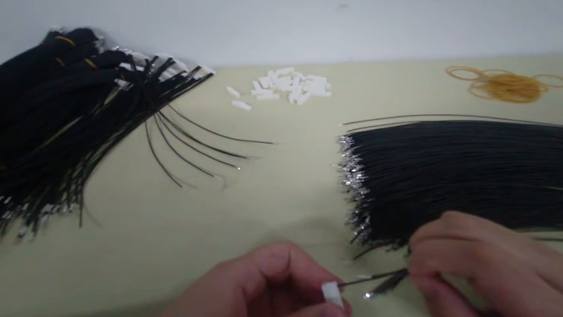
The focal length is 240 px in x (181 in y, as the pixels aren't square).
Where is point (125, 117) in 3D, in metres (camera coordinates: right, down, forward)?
(-0.206, -0.074, 0.321)

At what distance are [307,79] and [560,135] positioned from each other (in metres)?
0.316

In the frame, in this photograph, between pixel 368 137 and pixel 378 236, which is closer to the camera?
pixel 378 236

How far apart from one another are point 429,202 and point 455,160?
71mm

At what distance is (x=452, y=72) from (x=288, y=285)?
438mm

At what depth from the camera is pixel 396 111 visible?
0.993 ft

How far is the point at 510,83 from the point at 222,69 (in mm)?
441

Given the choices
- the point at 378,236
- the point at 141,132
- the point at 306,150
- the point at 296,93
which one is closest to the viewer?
the point at 378,236

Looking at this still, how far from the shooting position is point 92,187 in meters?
0.256

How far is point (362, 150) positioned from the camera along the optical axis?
0.841 feet

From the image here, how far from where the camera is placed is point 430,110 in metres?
0.299

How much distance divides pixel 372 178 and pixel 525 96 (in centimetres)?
29.0

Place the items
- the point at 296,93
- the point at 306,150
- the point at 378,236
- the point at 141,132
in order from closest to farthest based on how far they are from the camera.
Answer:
the point at 378,236
the point at 306,150
the point at 141,132
the point at 296,93

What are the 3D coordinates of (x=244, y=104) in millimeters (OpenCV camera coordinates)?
(-51, -100, 327)

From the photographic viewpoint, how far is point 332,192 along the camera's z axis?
0.236 meters

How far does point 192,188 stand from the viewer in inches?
9.67

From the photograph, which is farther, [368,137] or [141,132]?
[141,132]

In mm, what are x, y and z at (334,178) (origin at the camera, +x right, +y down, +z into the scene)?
(52, 25, 245)

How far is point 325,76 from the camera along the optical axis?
14.33 inches

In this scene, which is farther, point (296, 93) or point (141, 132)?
point (296, 93)

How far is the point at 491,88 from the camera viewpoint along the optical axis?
1.045 feet

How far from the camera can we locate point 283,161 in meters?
0.260

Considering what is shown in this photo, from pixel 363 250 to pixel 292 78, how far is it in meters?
0.312
